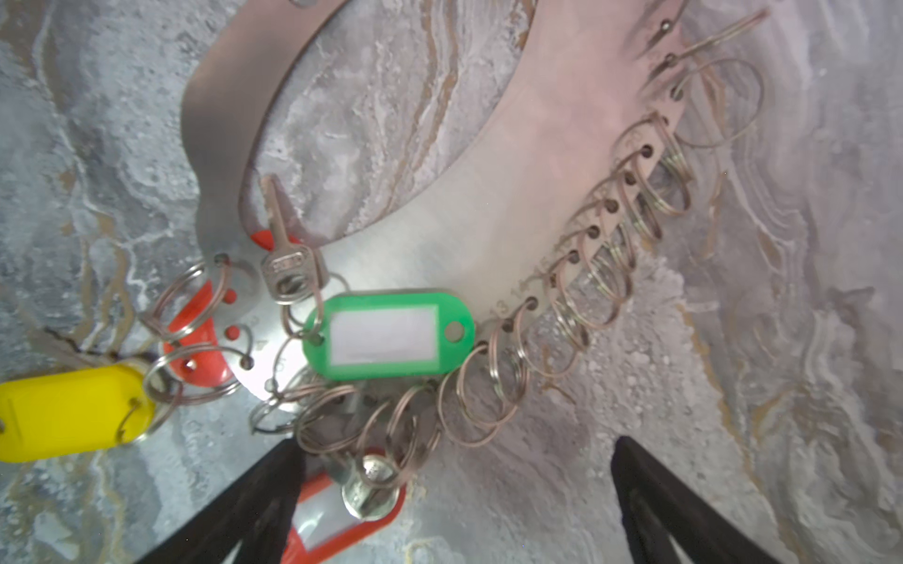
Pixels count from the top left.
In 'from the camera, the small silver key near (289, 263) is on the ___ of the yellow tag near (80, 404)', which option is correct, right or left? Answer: right
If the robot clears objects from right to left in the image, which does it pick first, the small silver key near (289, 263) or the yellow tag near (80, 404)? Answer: the small silver key
